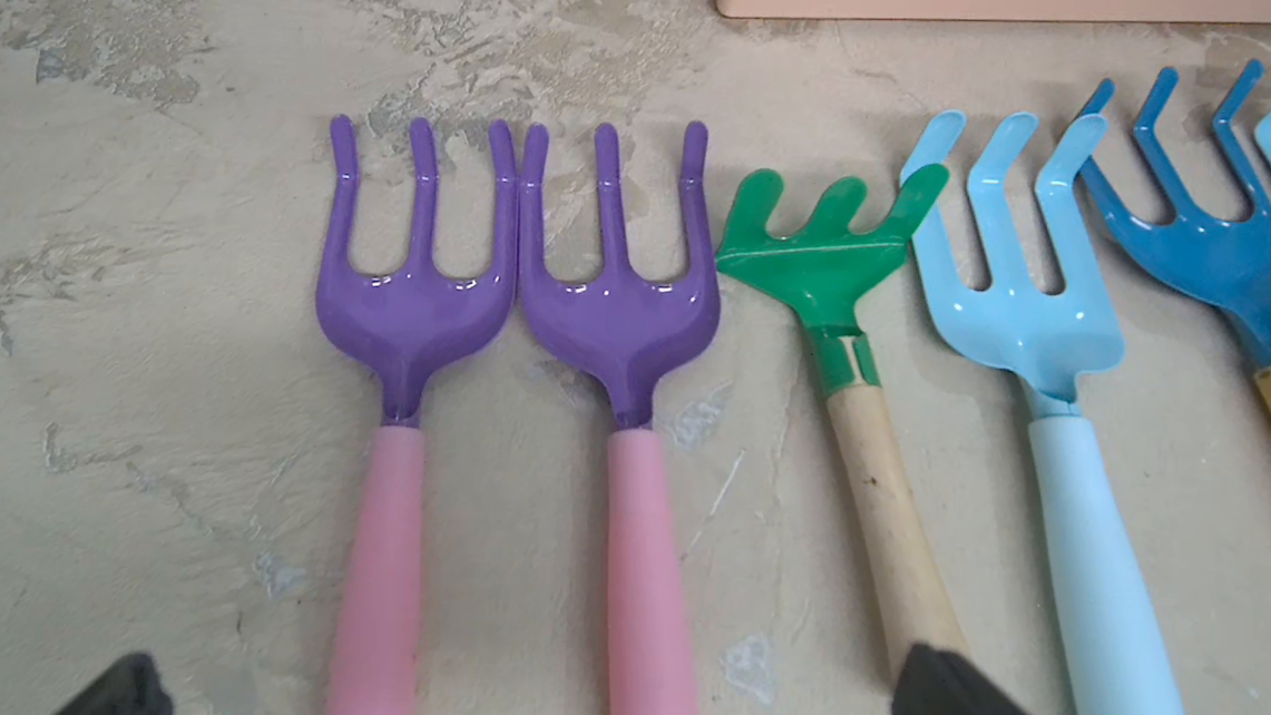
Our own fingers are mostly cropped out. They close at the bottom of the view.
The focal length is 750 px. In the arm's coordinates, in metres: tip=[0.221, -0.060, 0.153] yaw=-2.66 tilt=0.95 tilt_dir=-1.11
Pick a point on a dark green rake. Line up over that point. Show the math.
Dark green rake: at (825, 244)
Going straight down, the gripper lands at: (537, 687)
Offset right in the picture ~ 0.105 m
Offset up in the picture ~ 0.134 m
Picture right, in the arm's axes = (cos(yaw), sin(yaw)) = (cos(-2.66), sin(-2.66)) = (-0.886, -0.463)
Picture up, in the arm's axes = (-sin(yaw), cos(yaw)) = (0.463, -0.886)
Move = offset right * picture right + offset up * picture up = 0.105 * (-0.886, -0.463) + 0.134 * (0.463, -0.886) = (-0.031, -0.167) m
Target = tip + move = (0.221, -0.060) + (-0.031, -0.167) = (0.190, -0.227) m
Length of the move = sqrt((-0.031)**2 + (-0.167)**2) = 0.170 m
Lined up already (within 0.02 m)? 0.170 >= 0.02, so no
